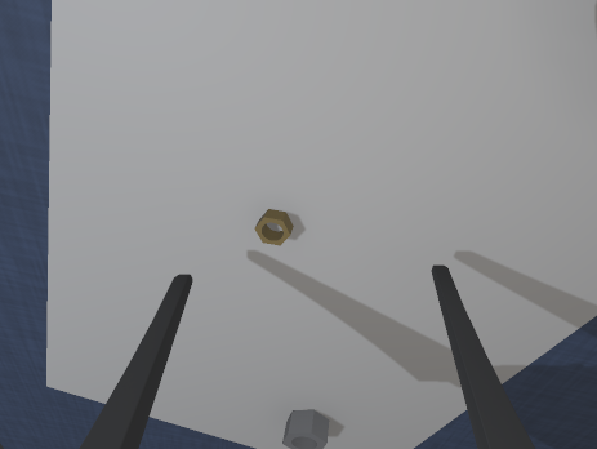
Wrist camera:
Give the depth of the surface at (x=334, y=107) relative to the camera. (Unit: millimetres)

107 mm

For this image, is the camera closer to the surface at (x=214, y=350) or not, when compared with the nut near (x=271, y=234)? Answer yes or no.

no

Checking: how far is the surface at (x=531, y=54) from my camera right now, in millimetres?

85 mm

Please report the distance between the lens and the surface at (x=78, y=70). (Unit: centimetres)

11.8 cm

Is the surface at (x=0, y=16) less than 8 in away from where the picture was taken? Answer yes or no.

yes

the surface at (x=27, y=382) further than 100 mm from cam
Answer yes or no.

yes

